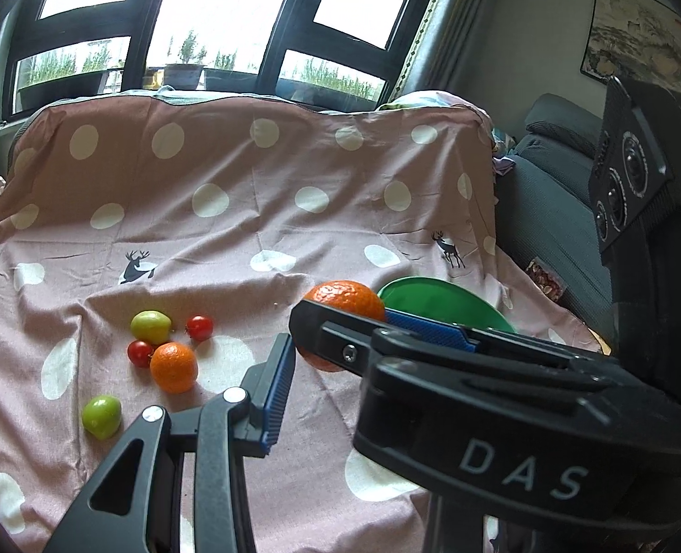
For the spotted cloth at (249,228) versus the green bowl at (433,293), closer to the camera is the green bowl.
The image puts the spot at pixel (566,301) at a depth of 22 inches.
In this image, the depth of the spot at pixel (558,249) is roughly 24 inches.
